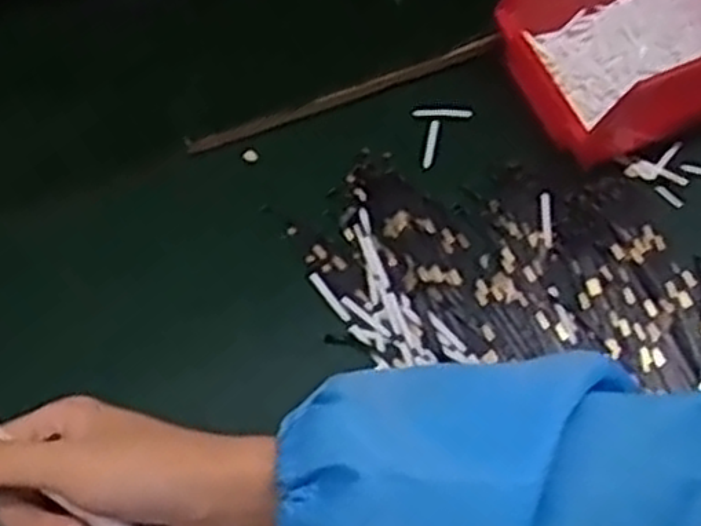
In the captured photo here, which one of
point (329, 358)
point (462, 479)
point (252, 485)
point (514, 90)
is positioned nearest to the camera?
point (462, 479)

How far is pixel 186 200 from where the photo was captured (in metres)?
0.526

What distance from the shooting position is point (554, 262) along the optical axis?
49.6 centimetres

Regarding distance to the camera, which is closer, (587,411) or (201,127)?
(587,411)

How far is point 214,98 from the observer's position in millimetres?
553

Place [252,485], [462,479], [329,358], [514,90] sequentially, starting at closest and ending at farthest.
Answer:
1. [462,479]
2. [252,485]
3. [329,358]
4. [514,90]

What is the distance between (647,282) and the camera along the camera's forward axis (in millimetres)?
488

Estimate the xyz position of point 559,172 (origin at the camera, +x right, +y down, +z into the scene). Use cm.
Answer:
(11.2, -4.8, 51.7)

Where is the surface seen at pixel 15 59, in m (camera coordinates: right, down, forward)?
(-0.191, -0.116, 0.563)

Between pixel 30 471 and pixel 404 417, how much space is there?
145 mm

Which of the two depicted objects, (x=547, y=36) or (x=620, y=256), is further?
(x=547, y=36)

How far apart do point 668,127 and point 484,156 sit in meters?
0.101

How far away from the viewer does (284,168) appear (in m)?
0.536

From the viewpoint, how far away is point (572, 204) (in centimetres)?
51.0

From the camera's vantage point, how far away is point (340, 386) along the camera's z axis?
0.399m

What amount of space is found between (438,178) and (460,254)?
0.169 feet

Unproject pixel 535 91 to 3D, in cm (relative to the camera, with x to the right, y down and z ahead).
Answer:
(10.1, -9.3, 52.7)

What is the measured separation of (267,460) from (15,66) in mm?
301

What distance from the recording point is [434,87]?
548 millimetres

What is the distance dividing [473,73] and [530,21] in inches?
1.83

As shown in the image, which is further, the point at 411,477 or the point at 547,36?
the point at 547,36

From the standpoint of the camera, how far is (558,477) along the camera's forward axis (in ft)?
1.197

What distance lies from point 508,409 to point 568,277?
124mm
